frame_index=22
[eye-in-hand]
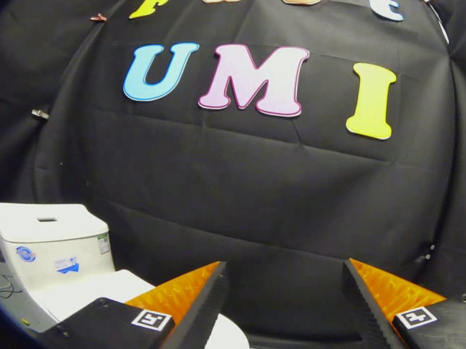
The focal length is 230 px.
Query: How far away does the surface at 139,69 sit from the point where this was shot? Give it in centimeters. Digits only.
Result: 89.7
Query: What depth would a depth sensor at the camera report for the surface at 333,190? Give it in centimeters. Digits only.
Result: 65.9
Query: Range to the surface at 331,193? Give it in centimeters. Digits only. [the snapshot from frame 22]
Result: 65.9
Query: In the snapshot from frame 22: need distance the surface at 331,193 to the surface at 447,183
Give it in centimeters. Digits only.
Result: 44.1
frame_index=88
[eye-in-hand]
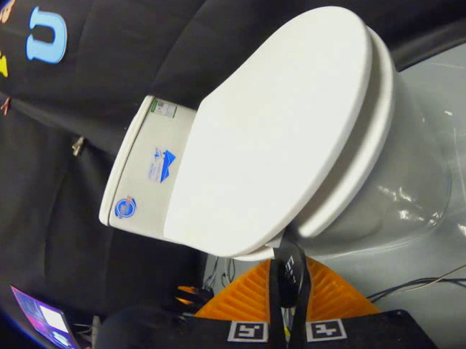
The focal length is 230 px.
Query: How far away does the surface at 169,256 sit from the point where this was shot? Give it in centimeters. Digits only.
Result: 127.7
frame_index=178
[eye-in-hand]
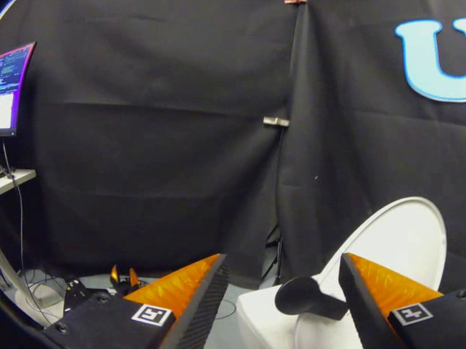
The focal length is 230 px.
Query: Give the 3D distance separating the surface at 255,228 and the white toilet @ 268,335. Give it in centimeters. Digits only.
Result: 81.8
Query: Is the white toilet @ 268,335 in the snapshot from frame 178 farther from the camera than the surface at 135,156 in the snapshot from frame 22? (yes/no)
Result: No.
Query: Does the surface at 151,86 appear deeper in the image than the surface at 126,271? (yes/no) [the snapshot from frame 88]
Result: No.
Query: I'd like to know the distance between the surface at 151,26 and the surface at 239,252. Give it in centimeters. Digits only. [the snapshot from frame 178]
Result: 119.9
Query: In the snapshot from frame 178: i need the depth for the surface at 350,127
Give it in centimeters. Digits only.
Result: 75.6
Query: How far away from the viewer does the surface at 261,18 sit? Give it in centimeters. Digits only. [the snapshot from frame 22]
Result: 78.3
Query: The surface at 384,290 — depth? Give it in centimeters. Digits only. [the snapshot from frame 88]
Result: 33.2
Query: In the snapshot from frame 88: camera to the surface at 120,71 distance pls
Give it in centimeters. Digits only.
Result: 72.9
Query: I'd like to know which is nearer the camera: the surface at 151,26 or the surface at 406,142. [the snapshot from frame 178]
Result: surface at 406,142
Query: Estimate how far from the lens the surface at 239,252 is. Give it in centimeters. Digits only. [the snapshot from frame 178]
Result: 111.8
